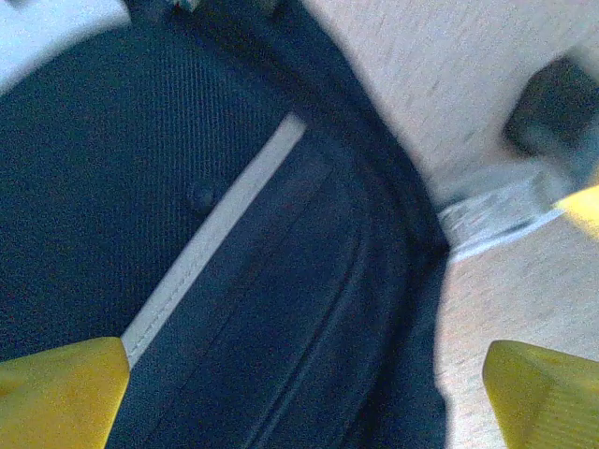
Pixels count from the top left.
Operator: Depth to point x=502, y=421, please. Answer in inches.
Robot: Approximately 3.4 in.
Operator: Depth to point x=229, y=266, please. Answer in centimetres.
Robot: 13.9 cm.
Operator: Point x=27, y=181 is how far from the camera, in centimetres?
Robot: 13.2 cm.
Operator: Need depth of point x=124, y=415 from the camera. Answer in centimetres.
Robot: Its depth is about 12.7 cm.
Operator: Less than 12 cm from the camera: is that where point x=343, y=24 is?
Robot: No.
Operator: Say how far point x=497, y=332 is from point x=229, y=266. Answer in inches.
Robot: Looks like 7.2 in.
